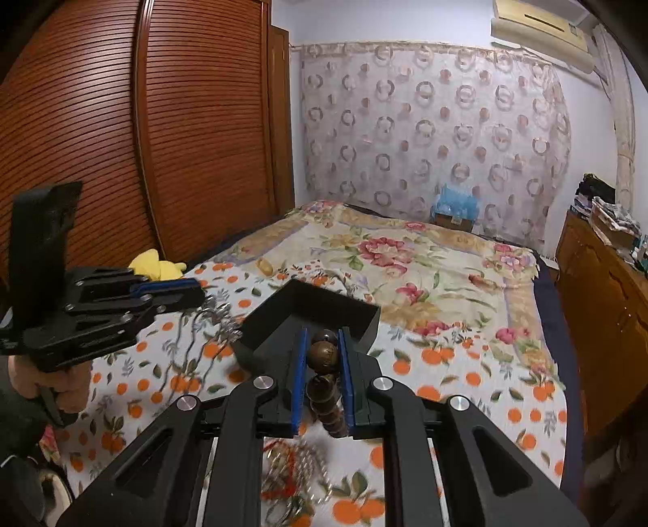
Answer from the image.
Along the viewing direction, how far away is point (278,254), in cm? 102.6 centimeters.
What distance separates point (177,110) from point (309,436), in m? 1.089 meters.
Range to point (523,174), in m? 1.299 meters.
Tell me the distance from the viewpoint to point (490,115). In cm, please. 124.6 centimeters.
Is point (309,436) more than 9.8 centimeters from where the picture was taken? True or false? True.
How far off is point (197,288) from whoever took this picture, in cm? 17.4 centimeters.
